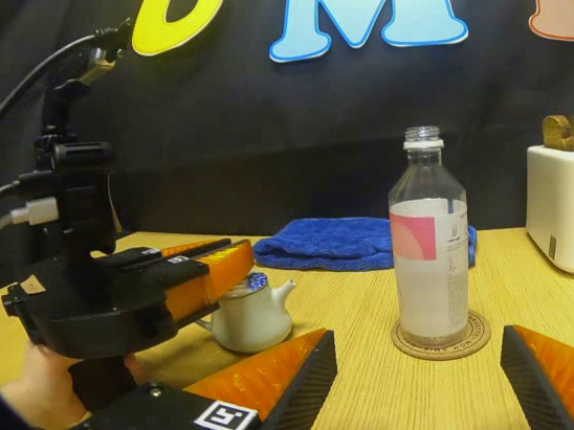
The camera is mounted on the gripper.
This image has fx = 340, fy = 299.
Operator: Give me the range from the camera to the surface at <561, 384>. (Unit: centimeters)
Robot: 6.6
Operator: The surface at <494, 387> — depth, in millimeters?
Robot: 168
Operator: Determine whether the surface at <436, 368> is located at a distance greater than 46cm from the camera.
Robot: nope
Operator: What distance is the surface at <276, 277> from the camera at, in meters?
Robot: 0.467
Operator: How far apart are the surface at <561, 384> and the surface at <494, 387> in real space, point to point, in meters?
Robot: 0.134
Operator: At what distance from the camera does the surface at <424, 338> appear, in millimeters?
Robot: 235
